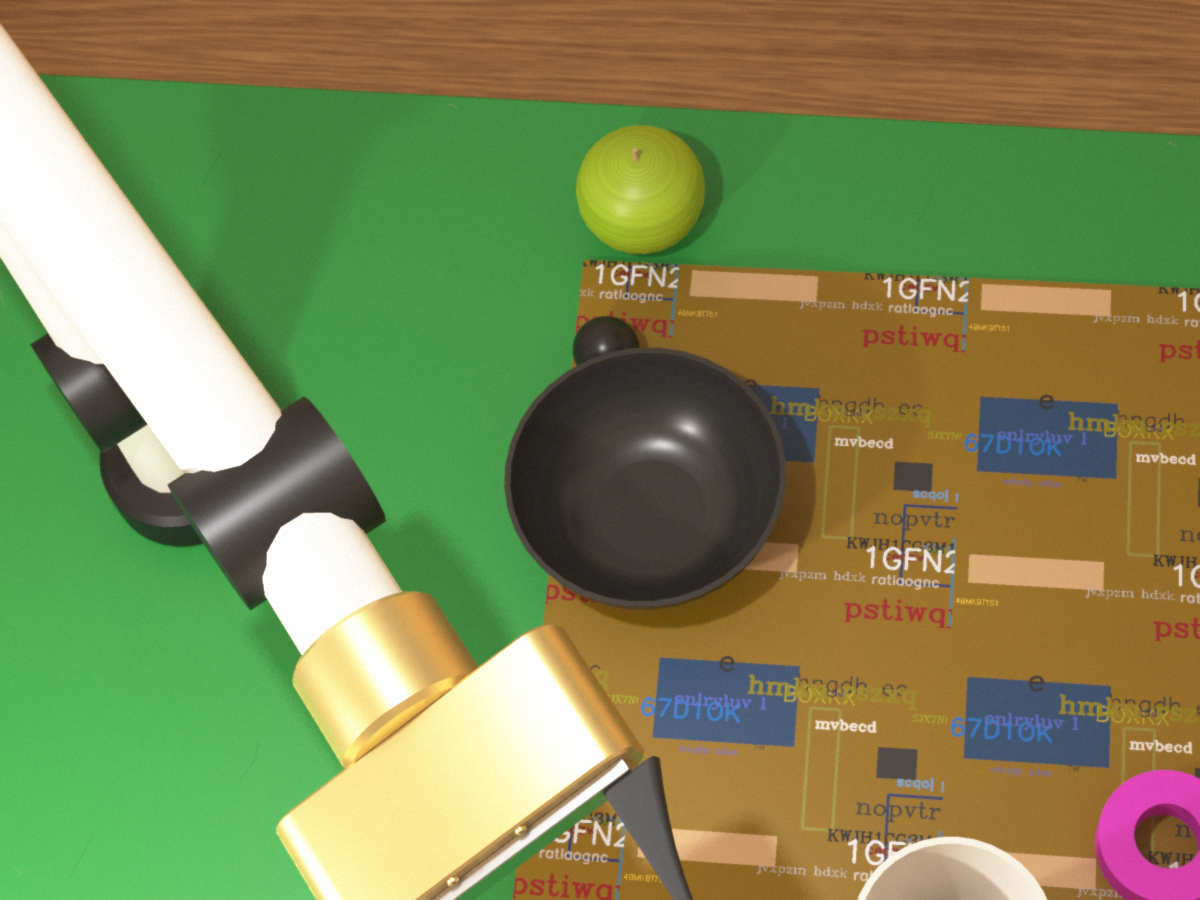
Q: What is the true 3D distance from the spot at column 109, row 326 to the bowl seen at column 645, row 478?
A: 0.38 m.
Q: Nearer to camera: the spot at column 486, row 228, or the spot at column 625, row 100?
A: The spot at column 486, row 228.
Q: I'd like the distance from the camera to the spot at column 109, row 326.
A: 1.14 m.
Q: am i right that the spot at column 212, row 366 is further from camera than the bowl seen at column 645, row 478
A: No.
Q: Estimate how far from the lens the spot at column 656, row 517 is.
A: 1.43 m.
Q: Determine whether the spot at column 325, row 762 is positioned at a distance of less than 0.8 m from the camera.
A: No.
